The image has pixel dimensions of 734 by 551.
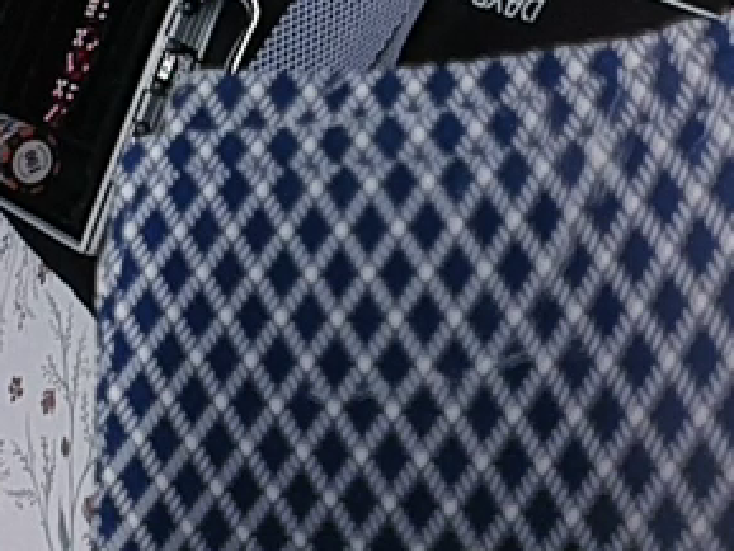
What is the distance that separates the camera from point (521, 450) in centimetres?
5.7

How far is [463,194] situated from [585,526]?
2.4 cm

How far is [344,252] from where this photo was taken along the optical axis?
62 mm

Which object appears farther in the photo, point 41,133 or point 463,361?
point 41,133

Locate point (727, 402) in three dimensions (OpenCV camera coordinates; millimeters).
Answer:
(23, 8, 51)

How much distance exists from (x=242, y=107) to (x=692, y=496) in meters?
0.04

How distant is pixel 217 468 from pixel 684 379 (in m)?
0.03

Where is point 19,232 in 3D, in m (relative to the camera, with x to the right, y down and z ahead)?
(-0.224, -0.024, 0.529)

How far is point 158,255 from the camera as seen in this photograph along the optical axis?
0.217 feet

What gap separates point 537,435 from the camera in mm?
56

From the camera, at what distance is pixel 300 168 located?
63 millimetres

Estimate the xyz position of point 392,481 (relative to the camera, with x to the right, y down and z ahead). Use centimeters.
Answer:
(0.2, 1.4, 5.9)

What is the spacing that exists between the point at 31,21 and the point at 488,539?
0.56 metres

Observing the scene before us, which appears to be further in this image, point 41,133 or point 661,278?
point 41,133

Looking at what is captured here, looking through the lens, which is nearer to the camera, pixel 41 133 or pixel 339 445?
pixel 339 445

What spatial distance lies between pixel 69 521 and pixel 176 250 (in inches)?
16.81

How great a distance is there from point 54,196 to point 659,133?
45.6 centimetres

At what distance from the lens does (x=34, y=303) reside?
1.643 ft

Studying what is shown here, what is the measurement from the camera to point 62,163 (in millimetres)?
479

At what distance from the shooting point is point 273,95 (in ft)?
0.21

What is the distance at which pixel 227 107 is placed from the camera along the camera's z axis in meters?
0.07
